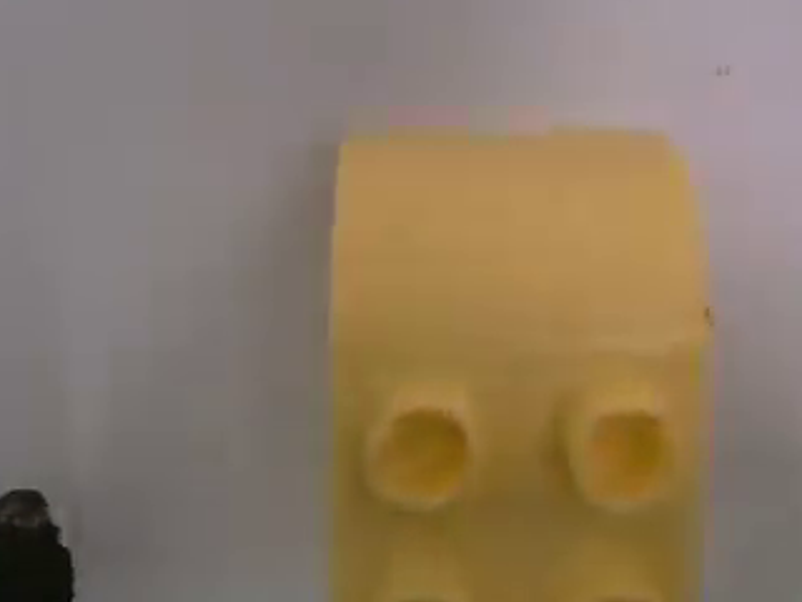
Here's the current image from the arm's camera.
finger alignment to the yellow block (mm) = 4 to the right, 27 up
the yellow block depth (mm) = 72
